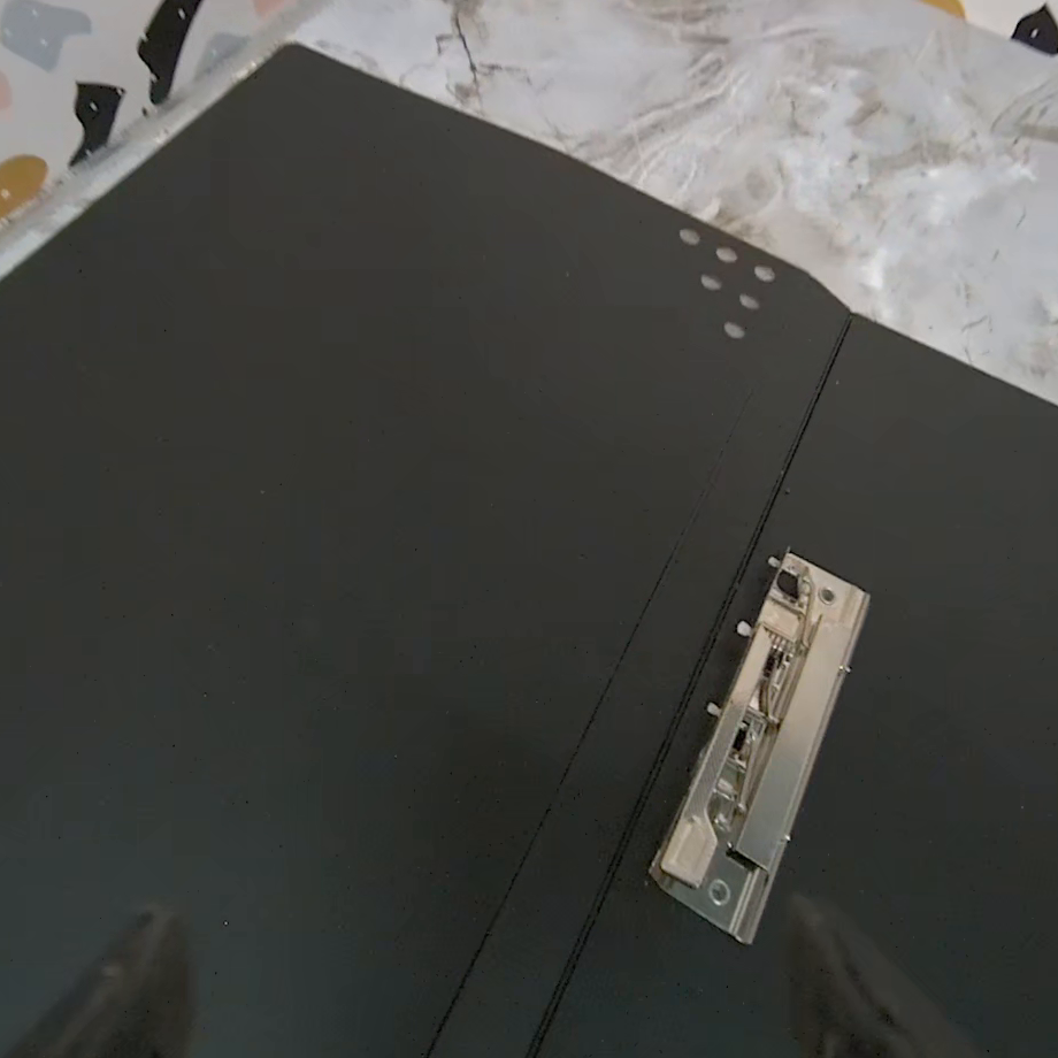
Q: Quick question, how long is the metal clip? (in mm) A rough figure will do. Format: JSON
A: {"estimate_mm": 96}
Q: Teleop here, how wide is the metal clip so I can set the jaws? (in mm) A rough figure will do. Format: JSON
A: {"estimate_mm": 27}
Q: What's the depth of the metal clip in this frame? (in mm) A rough figure will do. Format: JSON
A: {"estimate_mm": 189}
